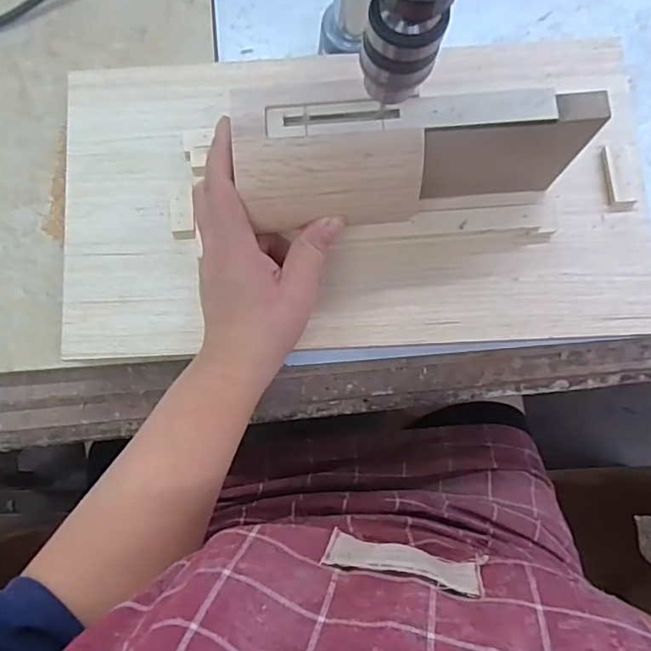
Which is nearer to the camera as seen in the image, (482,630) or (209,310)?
(482,630)

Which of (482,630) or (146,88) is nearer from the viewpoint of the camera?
(482,630)

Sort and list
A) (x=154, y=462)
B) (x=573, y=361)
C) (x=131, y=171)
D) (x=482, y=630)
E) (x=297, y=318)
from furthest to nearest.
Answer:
(x=573, y=361)
(x=131, y=171)
(x=297, y=318)
(x=154, y=462)
(x=482, y=630)

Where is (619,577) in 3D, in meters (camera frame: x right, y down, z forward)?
(0.362, 0.320, 0.707)

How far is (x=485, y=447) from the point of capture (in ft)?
1.587

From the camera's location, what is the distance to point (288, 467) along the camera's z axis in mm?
460

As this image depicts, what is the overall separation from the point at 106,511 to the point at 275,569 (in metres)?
0.108

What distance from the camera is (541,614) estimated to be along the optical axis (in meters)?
0.206

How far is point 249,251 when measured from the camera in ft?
0.966

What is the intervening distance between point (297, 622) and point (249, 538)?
45mm

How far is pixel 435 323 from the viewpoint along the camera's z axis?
1.184 feet

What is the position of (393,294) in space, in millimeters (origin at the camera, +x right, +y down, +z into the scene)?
(42, -18, 370)

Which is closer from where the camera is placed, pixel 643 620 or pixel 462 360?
pixel 643 620

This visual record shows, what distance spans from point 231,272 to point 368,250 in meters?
0.109

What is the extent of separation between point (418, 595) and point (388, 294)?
20.4 centimetres

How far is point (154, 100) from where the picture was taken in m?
0.390

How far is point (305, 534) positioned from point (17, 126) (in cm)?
37.0

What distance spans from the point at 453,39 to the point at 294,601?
17.00 inches

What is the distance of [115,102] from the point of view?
1.263 feet

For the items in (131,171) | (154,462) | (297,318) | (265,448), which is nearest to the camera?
(154,462)

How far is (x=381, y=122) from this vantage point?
11.77 inches

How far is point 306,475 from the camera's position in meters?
0.447

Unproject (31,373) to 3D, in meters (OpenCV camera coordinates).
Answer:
(-0.213, 0.036, 0.369)
